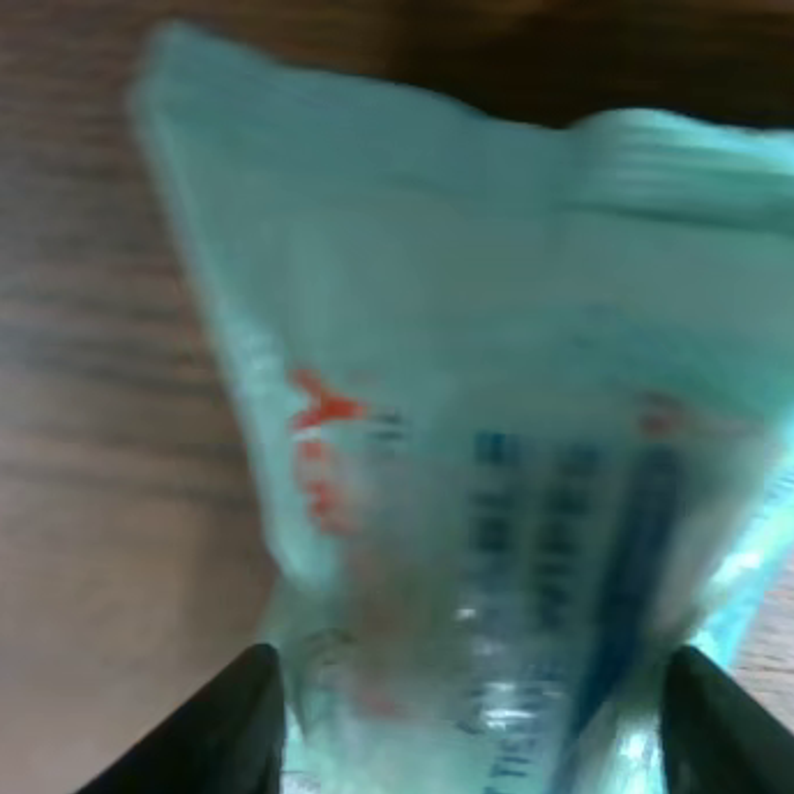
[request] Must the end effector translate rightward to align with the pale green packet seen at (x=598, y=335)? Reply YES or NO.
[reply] YES
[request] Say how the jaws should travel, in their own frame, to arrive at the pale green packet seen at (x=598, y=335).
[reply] 1.5 cm right, 4.5 cm up, 0.5 cm forward
